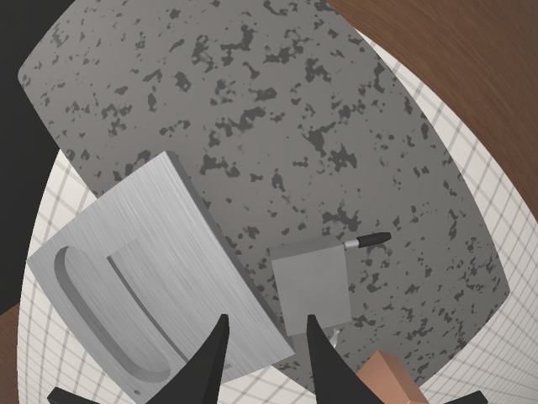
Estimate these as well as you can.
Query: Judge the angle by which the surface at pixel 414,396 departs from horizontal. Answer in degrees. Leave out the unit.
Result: 90
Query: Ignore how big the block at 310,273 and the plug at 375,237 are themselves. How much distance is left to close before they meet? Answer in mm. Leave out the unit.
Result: 7
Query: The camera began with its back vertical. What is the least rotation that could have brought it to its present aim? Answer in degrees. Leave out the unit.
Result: 81
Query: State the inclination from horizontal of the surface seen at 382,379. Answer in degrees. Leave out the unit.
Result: 90
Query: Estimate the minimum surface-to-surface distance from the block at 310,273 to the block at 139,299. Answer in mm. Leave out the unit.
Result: 4
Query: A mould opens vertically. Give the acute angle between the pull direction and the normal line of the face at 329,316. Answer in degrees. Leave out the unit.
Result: 0
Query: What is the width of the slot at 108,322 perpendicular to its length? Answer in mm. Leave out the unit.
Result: 50
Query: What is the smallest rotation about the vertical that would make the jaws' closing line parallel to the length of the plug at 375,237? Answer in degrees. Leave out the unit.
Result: 8
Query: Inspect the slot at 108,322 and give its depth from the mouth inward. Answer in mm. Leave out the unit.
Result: 16
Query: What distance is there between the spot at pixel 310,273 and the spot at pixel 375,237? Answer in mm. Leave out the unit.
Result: 59
